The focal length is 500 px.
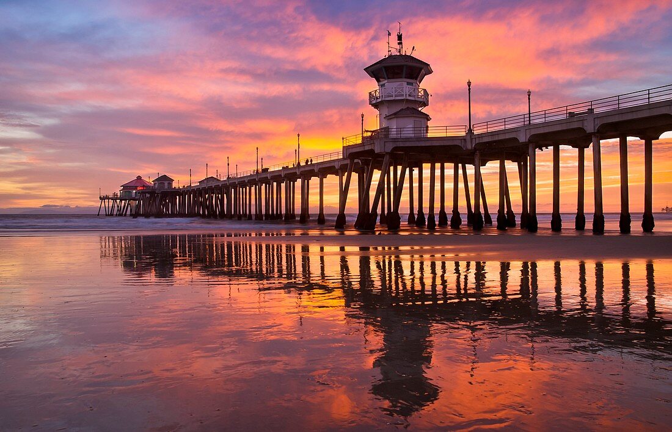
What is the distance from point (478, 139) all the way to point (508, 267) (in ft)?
89.2

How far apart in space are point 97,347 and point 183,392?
2.08 metres

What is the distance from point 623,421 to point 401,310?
4474mm

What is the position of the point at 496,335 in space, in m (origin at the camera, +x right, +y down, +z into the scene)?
(1.99, 1.48, 6.24)

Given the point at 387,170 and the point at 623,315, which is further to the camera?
the point at 387,170

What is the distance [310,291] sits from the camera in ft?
32.4

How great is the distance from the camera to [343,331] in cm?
650

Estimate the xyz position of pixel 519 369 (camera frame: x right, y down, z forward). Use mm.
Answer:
(1756, 1470, 4805)

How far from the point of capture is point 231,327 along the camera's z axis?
22.0 feet

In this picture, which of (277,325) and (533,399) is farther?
(277,325)

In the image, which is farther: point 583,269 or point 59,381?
point 583,269

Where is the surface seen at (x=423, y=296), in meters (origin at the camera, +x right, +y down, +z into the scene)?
(1.61, 1.49, 9.27)

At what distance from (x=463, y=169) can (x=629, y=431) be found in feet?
162

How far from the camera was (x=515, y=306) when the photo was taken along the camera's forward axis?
8242mm

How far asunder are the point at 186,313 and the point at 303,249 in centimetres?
1307

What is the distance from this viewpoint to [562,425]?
3566mm

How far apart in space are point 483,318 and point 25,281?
10.3 m

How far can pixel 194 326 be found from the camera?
6785 mm

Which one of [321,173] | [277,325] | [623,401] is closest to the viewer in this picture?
[623,401]

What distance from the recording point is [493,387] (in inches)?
170

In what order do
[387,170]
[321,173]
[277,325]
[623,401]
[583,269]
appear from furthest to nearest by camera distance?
[321,173] → [387,170] → [583,269] → [277,325] → [623,401]

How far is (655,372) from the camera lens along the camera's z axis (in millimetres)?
4656

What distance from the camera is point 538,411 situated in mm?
3811
